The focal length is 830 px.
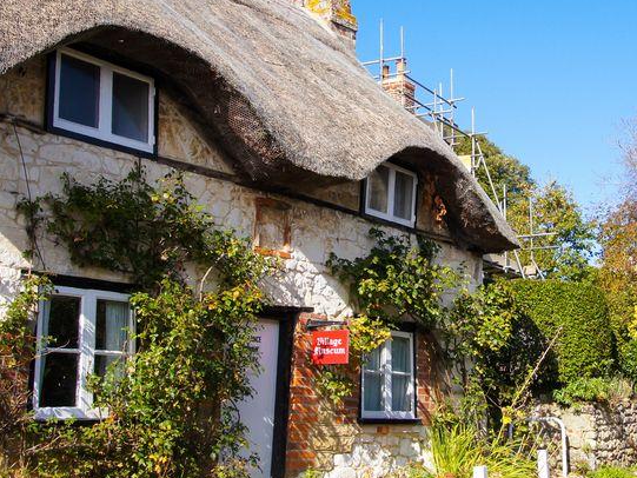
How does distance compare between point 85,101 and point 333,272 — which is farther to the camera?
point 333,272

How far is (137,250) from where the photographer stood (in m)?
8.06

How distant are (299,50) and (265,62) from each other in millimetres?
2048

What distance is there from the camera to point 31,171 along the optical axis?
7.57m

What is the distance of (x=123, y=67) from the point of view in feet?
28.0

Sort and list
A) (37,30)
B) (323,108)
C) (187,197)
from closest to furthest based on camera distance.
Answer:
(37,30), (187,197), (323,108)

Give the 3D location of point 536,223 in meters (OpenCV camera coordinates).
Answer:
(8.98, -0.67, 33.43)

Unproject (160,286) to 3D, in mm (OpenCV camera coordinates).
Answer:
(-1480, 461, 8064)

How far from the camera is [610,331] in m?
17.6

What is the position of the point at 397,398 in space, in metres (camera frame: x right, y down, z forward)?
(1.10, 2.22, 11.34)

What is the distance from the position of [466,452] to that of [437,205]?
3.77 meters

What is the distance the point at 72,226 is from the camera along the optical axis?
764 centimetres

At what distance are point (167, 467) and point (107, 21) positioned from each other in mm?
4004

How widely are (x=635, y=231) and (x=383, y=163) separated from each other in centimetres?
2543

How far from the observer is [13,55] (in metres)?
6.77

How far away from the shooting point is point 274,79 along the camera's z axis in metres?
10.0

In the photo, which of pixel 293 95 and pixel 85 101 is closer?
pixel 85 101

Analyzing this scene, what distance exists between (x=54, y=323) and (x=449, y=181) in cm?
630

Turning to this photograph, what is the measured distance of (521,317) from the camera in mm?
14259

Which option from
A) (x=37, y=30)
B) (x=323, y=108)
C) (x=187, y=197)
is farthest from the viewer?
(x=323, y=108)

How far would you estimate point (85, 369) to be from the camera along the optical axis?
7.62m

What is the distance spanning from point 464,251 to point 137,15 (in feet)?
22.2
